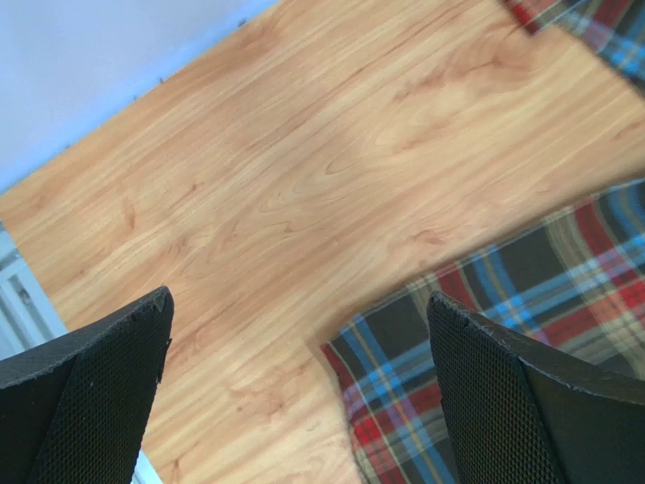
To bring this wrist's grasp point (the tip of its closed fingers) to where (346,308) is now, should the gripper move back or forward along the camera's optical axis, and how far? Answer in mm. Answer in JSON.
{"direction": "forward", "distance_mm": 205}

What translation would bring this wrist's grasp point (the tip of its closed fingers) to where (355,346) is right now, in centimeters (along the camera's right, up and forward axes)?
(3.4, -6.2, 19.4)

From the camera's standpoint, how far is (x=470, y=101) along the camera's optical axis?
36.8cm

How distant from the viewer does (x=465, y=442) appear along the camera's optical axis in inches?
4.47

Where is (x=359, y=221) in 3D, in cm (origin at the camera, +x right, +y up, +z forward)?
(2.9, 1.7, 36.0)

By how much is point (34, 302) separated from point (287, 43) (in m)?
0.32

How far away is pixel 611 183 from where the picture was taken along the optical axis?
361mm

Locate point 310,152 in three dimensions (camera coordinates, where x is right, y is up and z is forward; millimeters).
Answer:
(-11, 75, 366)

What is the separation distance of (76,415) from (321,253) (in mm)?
280

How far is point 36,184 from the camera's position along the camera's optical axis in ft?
1.20

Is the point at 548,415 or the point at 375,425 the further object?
the point at 375,425

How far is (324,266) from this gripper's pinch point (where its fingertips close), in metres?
0.21

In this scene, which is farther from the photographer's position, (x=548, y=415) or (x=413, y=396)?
(x=413, y=396)

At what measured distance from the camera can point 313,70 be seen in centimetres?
37.2

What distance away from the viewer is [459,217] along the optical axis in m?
0.36

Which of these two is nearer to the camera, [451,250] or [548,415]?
[548,415]

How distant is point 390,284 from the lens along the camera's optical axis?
0.36m

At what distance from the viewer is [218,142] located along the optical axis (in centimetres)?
36.8

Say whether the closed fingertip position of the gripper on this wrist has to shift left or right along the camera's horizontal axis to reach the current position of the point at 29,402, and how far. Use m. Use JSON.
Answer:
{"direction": "left", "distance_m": 0.040}

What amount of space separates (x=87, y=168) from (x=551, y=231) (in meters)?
0.39

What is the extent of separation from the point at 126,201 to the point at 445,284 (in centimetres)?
27.4

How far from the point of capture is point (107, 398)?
9.7 centimetres

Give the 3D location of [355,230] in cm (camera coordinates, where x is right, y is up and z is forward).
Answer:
(2.6, 1.0, 36.0)

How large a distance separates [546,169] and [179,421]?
1.186 feet

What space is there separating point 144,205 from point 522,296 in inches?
12.55
